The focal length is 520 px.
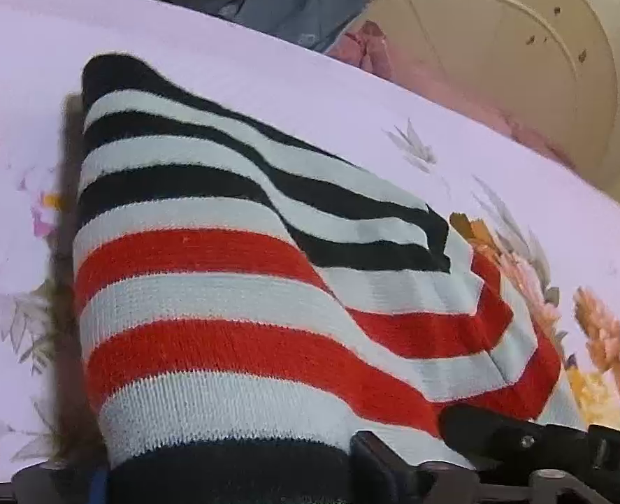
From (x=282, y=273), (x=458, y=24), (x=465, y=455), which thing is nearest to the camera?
(x=282, y=273)

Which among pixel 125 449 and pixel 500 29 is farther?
pixel 500 29

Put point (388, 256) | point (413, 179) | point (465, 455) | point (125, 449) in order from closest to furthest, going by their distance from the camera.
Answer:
point (125, 449) < point (465, 455) < point (388, 256) < point (413, 179)

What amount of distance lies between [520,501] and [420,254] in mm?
171

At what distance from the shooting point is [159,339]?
0.440ft

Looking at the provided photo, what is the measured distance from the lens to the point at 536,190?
0.54 metres

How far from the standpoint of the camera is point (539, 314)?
0.37 meters

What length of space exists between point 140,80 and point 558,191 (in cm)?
53.0

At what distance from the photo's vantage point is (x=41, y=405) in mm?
145

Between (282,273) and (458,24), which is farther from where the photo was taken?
(458,24)

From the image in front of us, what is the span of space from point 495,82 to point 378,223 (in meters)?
1.79

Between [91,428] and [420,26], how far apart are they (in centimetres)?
167.9

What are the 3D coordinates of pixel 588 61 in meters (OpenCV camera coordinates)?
(1.136, -0.791, 1.795)

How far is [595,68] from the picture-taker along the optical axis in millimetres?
1830

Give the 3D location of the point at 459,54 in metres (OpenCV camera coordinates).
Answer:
(0.526, -0.688, 1.668)

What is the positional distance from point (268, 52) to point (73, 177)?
9.23 inches

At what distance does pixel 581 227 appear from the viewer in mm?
563

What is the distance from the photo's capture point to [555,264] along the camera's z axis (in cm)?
45.1

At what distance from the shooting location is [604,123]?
6.794ft

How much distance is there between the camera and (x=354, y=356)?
163mm

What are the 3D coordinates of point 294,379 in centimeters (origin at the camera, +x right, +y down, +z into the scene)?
(-0.4, 3.4, 13.7)

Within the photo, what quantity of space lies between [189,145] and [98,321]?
0.09 metres

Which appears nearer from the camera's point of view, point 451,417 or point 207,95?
point 451,417
